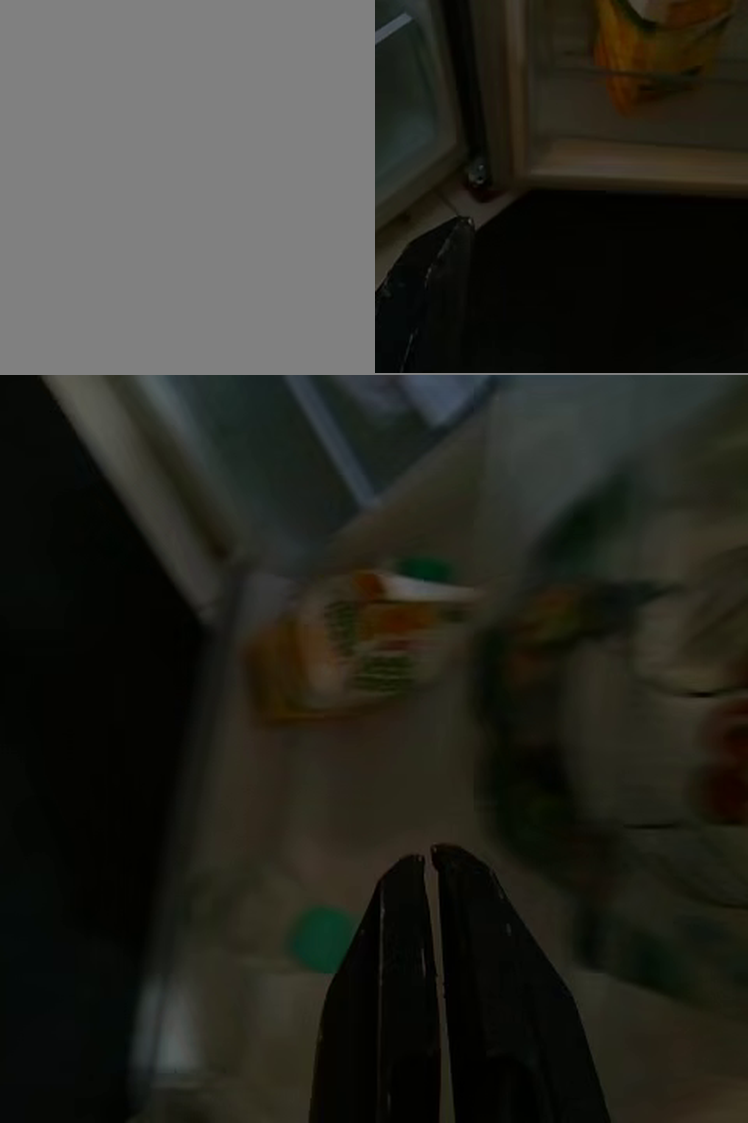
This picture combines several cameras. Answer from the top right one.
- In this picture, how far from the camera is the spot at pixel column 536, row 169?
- 22.8 inches
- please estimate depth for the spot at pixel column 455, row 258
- 3.7 inches
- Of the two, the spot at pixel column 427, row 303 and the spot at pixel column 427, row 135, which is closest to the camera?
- The spot at pixel column 427, row 303
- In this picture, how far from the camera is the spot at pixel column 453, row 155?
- 24.0 inches
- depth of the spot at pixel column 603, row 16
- 14.1 inches
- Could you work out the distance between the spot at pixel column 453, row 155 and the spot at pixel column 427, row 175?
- 1.2 inches
